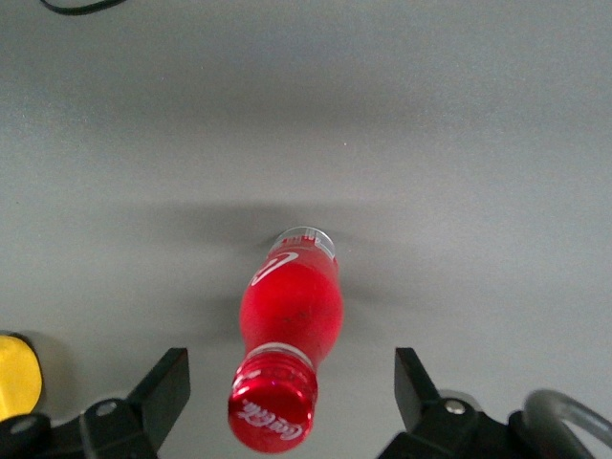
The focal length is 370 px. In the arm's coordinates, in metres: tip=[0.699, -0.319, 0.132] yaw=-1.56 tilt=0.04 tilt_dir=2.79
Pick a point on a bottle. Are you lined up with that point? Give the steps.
Bottle: at (292, 313)
Going straight down, the gripper lands at: (287, 356)
Error right in the image ≈ 0.002 m
Error up in the image ≈ 0.020 m
Image right, in the arm's axes = (cos(yaw), sin(yaw)) = (cos(-1.56), sin(-1.56)) = (0.011, -1.000)
Image up, in the arm's axes = (-sin(yaw), cos(yaw)) = (1.000, 0.011)
Move = error right × image right + error up × image up = 0.002 × (0.011, -1.000) + 0.020 × (1.000, 0.011) = (0.020, -0.002) m
Goal = tip + move = (0.699, -0.319) + (0.020, -0.002) = (0.719, -0.321) m
Length of the move = √(0.020² + (-0.002)²) = 0.02010 m
Lined up (within 0.02 m)? 0.02010 ≥ 0.02, so no
